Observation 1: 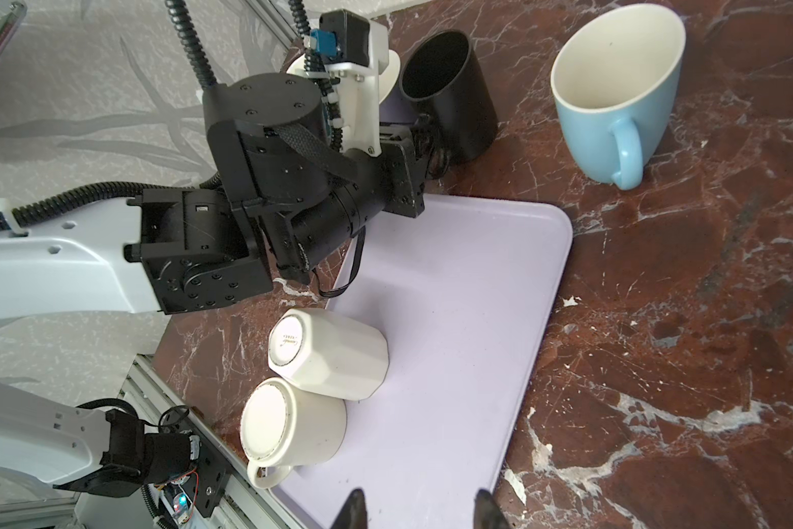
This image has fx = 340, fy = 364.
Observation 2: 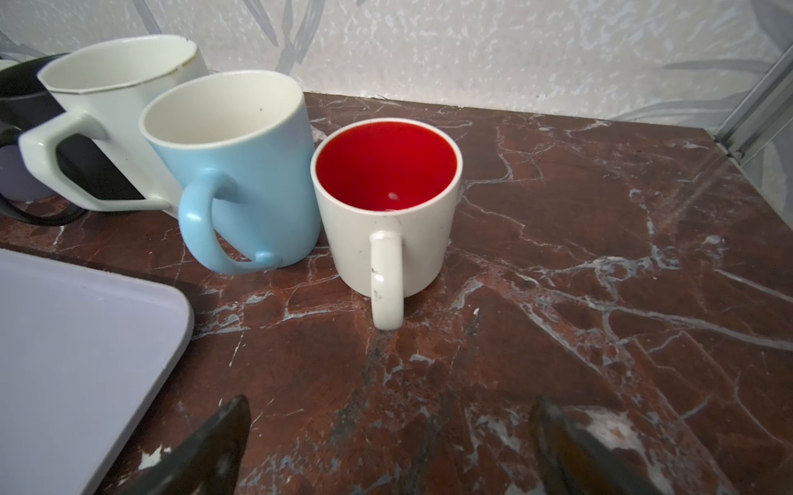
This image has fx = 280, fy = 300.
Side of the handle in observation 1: right.
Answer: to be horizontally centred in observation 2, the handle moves right.
